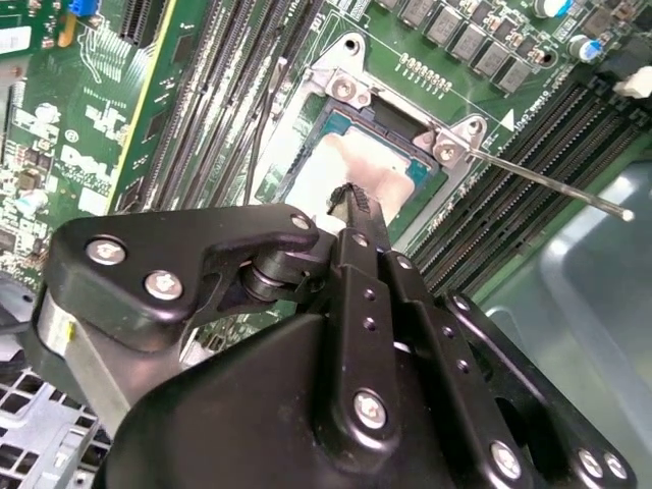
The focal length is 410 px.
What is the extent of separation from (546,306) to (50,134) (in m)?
0.223

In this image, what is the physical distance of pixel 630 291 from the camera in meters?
0.145

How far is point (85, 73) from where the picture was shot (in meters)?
0.154

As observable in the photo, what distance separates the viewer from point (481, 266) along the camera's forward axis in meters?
0.190

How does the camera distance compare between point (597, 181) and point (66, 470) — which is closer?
point (597, 181)

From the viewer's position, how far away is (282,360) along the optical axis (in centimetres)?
7.4

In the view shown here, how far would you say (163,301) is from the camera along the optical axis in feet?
0.228

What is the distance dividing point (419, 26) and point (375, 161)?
4.9 cm

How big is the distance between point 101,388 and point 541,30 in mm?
165

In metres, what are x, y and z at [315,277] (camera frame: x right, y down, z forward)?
(-0.003, 0.011, 0.118)

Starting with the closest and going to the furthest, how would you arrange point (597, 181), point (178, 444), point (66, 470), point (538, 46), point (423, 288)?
point (178, 444) → point (423, 288) → point (538, 46) → point (597, 181) → point (66, 470)

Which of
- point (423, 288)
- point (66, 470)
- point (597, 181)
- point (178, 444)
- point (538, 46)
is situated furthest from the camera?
point (66, 470)

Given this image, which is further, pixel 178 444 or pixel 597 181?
pixel 597 181

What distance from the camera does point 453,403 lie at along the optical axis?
76 mm

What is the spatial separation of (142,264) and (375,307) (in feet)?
0.163

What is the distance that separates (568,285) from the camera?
0.551 ft

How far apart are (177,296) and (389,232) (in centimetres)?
12.6

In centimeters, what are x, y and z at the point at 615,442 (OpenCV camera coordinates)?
(9.1, 6.3, 12.4)

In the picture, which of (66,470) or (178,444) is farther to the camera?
(66,470)

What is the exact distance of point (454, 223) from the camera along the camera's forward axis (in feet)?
0.583

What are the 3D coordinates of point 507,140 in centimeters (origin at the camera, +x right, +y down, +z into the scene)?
(7.3, -4.0, 15.9)

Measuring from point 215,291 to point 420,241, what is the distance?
0.361 feet

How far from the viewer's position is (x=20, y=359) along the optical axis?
9.86 inches
